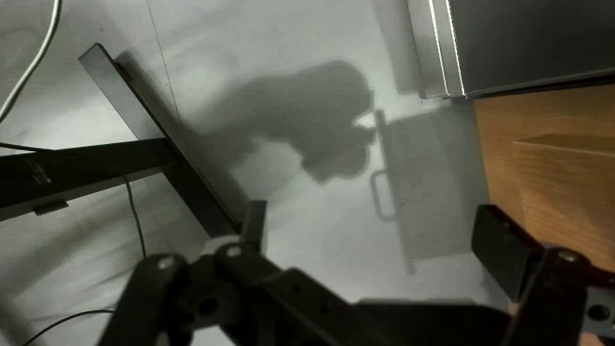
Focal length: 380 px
> The point at [452, 73] vs the point at [387, 34], which is nearer the lens?
A: the point at [452, 73] B: the point at [387, 34]
A
> The point at [71, 128] vs the point at [70, 152], which is nearer the lens?
A: the point at [71, 128] B: the point at [70, 152]
B
> The point at [289, 54] vs the point at [229, 323], which is nearer the lens?
A: the point at [289, 54] B: the point at [229, 323]
B
> What's the distance from my viewpoint to the point at [107, 218]?
A: 3.047m B: 1.768m C: 5.252m D: 1.025m
D
> Work out how far the point at [452, 73] is from the point at [71, 128].
A: 3.998m B: 1.952m C: 0.465m D: 0.953m
D
> Could you tell me how far apart the point at [70, 152] and the point at [229, 323] really are?
A: 0.389m B: 0.260m C: 0.871m D: 0.582m
D
